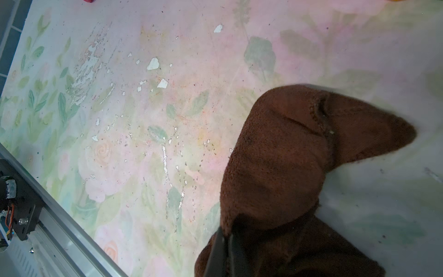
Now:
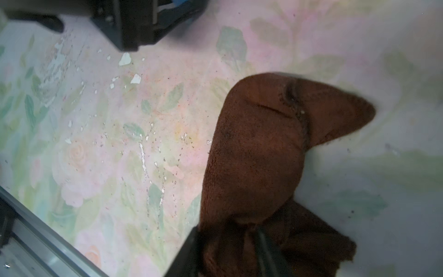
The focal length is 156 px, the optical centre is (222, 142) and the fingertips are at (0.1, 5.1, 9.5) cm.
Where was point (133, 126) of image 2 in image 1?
[157, 129]
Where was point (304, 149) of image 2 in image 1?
[327, 170]
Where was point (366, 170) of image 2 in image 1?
[402, 194]
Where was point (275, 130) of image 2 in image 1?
[299, 145]
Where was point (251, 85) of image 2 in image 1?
[279, 96]
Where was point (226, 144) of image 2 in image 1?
[246, 149]
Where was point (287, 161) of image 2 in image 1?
[308, 177]
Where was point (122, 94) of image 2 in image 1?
[149, 97]
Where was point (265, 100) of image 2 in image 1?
[292, 113]
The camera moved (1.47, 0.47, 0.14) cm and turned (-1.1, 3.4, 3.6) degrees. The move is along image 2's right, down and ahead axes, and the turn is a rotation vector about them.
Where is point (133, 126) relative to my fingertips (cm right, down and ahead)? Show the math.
Same point in image 1: (157, 129)
Lens distortion: small, but non-square pixels can throw off triangulation
Depth by eye ≈ 19.7 cm
Right of the camera = (x − centre x) × depth ÷ focal length = (133 − 222) × 19.7 ÷ 156 = -11.2 cm
Down from the camera = (y − centre y) × depth ÷ focal length = (126 − 142) × 19.7 ÷ 156 = -2.0 cm
From the fingertips = (right, down, depth) − fingertips = (-11.2, -2.0, 19.7) − (0.1, 5.1, 9.5) = (-11.3, -7.1, 10.2) cm
Is that point where the fingertips would close? no
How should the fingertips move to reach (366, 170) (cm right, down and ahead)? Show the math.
Same point in image 1: (402, 194)
Lens distortion: small
With the camera's turn undone = (402, 194) rotated by (1.1, -3.4, -3.6) degrees = (383, 177)
Disparity in x = 383 − 366 = 17 px
Pixels from centre = 383 − 222 = 161 px
Depth = (focal length × move right − pixels from centre × move ahead) ÷ disparity = (156 × 1.47 − 161 × 0.14) ÷ 17 = (229.32 − 22.54) ÷ 17 = 206.78 ÷ 17 = 12.2 cm
Right of the camera ≈ 11.4 cm
Down from the camera ≈ 2.0 cm
From the fingertips = (right, down, depth) − fingertips = (11.4, 2.0, 12.2) − (0.1, 5.1, 9.5) = (11.3, -3.1, 2.7) cm
Is that point where the fingertips would close? no
